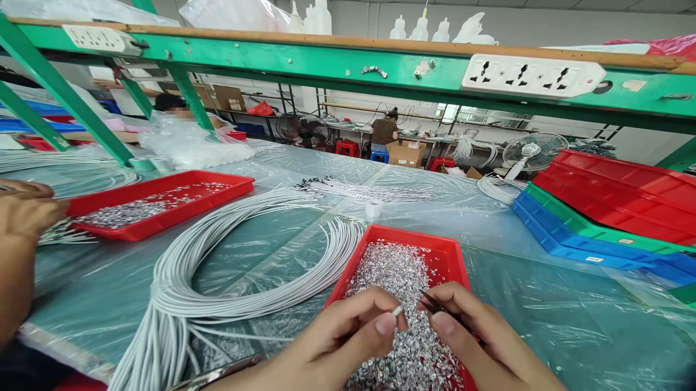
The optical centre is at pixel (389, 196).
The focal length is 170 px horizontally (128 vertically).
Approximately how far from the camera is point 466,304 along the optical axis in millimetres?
135

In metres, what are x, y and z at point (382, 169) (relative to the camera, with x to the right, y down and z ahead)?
(-0.041, -0.226, 1.067)

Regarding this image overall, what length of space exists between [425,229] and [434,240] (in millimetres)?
84

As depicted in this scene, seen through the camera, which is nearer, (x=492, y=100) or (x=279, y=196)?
(x=492, y=100)

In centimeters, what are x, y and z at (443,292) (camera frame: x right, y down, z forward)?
(4.7, 11.0, 14.7)

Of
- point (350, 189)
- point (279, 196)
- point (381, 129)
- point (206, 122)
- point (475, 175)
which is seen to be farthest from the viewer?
point (381, 129)

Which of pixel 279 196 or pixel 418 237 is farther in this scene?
pixel 279 196

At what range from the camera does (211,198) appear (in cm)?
53.7

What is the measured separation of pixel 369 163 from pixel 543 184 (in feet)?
2.94

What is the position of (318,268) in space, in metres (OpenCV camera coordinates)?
(-0.152, 0.205, 0.367)

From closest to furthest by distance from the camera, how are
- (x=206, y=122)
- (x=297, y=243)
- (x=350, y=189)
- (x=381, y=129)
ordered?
(x=297, y=243), (x=350, y=189), (x=206, y=122), (x=381, y=129)

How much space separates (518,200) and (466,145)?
6.858 feet

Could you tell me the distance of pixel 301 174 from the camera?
84.6 centimetres

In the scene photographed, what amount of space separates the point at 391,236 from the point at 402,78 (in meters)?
0.47

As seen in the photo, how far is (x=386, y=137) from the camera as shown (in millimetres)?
2467

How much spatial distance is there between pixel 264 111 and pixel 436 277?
12.714 feet

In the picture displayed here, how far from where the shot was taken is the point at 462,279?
0.35 m

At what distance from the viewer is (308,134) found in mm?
1414

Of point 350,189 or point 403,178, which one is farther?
point 403,178

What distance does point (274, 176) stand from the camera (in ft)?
2.64

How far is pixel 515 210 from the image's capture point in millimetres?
748

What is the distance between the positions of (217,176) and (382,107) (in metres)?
2.77

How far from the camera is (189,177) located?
685mm
